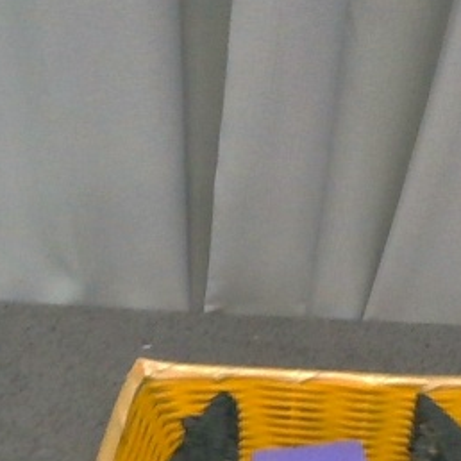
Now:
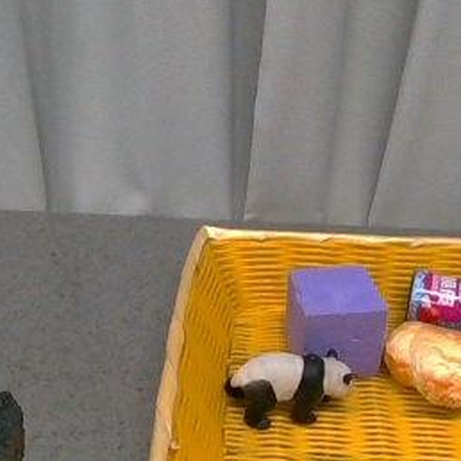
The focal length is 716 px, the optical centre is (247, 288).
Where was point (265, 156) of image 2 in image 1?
[230, 239]
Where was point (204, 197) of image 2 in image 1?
[152, 284]
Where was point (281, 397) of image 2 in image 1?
out of view
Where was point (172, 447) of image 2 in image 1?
out of view
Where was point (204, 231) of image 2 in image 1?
[139, 367]
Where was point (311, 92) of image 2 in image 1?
[292, 162]
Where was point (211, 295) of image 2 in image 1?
out of view
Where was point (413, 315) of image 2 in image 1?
out of view
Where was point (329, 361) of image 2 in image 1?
out of view
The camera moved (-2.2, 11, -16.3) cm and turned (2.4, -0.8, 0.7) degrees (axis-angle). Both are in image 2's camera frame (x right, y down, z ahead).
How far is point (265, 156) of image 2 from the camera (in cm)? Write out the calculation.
Match in image 1: (230, 239)
Lens distortion: small
Corrected for the turn = (230, 239) rotated by (-2.4, 0.8, -0.7) degrees = (240, 269)
Parallax in y = 269 − 156 = 113 px
Pixels from centre = 269 − 288 = -19 px
Depth = (focal length × move down − pixels from centre × move ahead) / parallax = (716 × 11 − (-19) × (-16.3)) / 113 = (7876 − 309.7) / 113 = 7566.3 / 113 = 67.0 cm
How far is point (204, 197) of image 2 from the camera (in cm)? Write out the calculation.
Match in image 1: (152, 284)
Lens distortion: small
Corrected for the turn = (152, 284) rotated by (-2.4, 0.8, -0.7) degrees = (162, 315)
Parallax in y = 315 − 197 = 118 px
Pixels from centre = 315 − 288 = 27 px
Depth = (focal length × move down − pixels from centre × move ahead) / parallax = (716 × 11 − 27 × (-16.3)) / 118 = (7876 − (-440.1)) / 118 = 8316.1 / 118 = 70.5 cm
